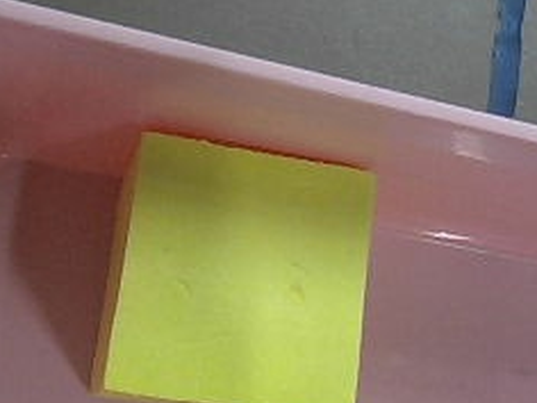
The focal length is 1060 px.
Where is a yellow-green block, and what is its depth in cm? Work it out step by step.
Location: (242, 247)
Opposite edges: (112, 261), (363, 293)
Apparent size = sqrt((363 - 112)^2 + (293 - 261)^2) = 253 px
Physical size: about 6.3 cm
Depth = focal length * physical size / apparent size = 1060 * 6.3 / 253 = 26.4 cm
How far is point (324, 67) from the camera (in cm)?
33.8
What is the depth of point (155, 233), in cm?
25.6
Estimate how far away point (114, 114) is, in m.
0.26
